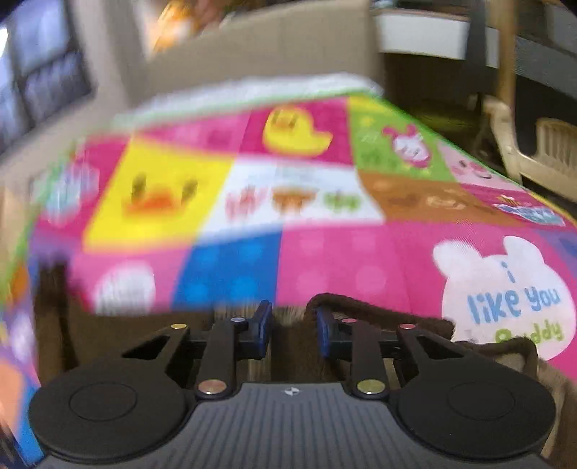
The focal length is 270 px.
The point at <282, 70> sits eighty-four centimetres from the camera.
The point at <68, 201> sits twenty-eight centimetres from the camera.
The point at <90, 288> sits twenty-three centimetres from the camera.
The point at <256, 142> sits forty-two centimetres from the camera.
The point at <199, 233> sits twenty-seven centimetres from the camera.
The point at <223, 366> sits six centimetres from the camera.
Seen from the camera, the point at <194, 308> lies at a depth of twenty centimetres.
